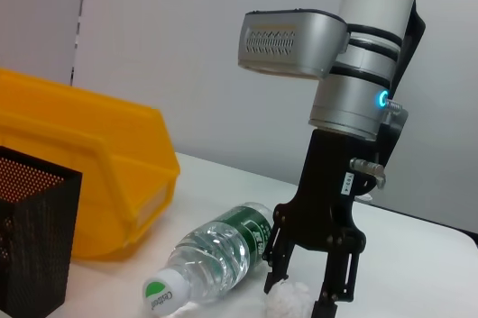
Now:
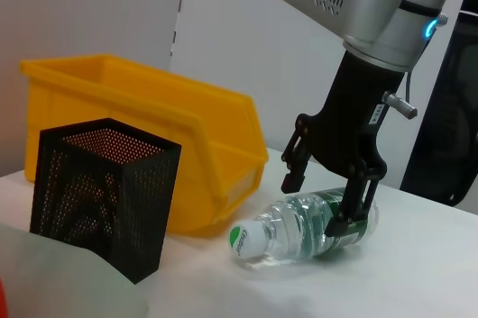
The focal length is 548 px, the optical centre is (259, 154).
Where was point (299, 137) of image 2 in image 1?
moved
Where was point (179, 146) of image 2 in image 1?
[80, 174]
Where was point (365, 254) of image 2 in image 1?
hidden
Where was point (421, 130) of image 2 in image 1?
hidden
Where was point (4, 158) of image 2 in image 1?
out of view
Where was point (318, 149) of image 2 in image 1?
moved
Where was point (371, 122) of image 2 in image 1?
moved
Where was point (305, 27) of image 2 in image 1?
[213, 31]
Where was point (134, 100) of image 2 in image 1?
[29, 123]
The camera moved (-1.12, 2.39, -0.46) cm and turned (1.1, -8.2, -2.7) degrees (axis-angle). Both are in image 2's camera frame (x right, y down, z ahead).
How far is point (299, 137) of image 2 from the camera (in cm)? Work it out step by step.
In image 1: it moved, so can't triangulate
Depth ~ 45.3 cm
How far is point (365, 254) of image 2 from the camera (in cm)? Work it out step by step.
In image 1: hidden, so can't triangulate
Depth ~ 56.3 cm
